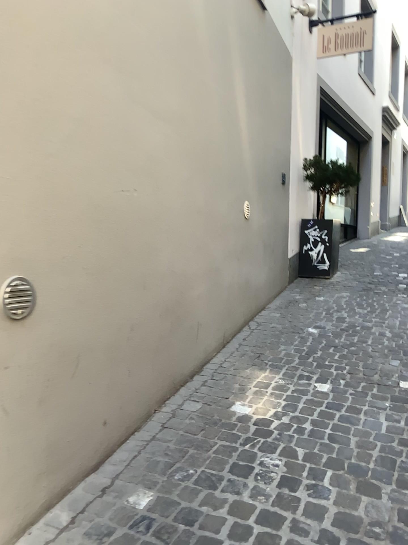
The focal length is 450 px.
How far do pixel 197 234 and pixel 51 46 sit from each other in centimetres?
153

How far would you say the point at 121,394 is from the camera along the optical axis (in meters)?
2.19

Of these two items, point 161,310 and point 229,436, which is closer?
point 229,436

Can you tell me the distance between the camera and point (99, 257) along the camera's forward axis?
78.3 inches

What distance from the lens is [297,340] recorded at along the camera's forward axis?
11.5ft

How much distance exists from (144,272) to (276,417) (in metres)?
1.02

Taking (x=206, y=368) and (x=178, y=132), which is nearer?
(x=178, y=132)

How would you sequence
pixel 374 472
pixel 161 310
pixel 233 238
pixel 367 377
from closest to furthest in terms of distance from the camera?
pixel 374 472 → pixel 161 310 → pixel 367 377 → pixel 233 238

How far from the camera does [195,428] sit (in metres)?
2.31

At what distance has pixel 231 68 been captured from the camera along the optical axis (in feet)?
11.4

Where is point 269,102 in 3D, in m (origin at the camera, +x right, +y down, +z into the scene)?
(0.67, -1.72, 4.64)

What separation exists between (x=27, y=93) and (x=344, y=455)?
194cm

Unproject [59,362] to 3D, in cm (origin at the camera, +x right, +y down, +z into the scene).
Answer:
(-57, 35, 177)

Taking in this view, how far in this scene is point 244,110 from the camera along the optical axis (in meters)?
3.74

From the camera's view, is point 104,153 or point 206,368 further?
point 206,368

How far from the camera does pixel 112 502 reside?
176cm

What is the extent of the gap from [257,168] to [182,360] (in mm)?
2171

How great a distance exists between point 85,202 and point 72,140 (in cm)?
25

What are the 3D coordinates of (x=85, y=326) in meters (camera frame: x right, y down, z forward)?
(-0.50, 0.23, 1.91)

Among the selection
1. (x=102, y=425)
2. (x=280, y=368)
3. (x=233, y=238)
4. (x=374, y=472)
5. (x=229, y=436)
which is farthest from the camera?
(x=233, y=238)

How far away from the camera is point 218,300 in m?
3.38

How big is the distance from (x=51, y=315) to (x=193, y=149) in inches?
61.6

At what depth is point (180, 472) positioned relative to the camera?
194 centimetres
